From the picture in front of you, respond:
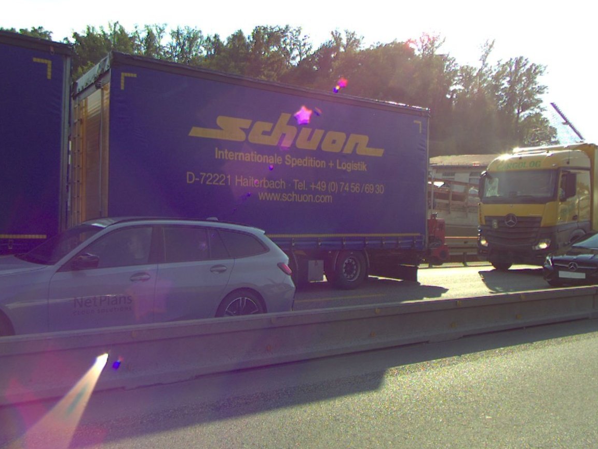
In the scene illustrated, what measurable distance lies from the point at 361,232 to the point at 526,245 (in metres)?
7.52

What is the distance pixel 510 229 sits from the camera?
56.1 feet

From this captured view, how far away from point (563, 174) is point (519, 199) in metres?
1.34

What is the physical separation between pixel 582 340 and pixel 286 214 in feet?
16.9

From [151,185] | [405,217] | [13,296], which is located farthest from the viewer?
[405,217]

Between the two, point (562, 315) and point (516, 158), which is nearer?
point (562, 315)

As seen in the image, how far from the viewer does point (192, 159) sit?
883 centimetres

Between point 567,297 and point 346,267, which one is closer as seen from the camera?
point 567,297

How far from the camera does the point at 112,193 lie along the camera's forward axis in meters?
7.93

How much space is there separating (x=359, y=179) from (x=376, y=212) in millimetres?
879

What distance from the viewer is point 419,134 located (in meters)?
12.6

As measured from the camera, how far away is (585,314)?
362 inches

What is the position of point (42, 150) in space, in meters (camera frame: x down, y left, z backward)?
(-1.06, 3.85, -7.22)

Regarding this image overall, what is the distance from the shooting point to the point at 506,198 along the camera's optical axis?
17.2 m

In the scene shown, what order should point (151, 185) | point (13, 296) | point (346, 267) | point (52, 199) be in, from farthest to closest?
point (346, 267), point (151, 185), point (52, 199), point (13, 296)

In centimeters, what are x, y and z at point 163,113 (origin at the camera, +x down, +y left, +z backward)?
(-181, 231, -843)

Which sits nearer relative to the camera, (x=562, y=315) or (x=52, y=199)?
(x=52, y=199)

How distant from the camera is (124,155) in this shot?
803 centimetres

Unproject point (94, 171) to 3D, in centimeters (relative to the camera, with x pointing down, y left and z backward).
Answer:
(-89, 359, -856)

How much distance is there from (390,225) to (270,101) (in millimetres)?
4140

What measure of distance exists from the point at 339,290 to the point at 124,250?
510cm

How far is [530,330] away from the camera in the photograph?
299 inches

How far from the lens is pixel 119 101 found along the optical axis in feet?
25.9
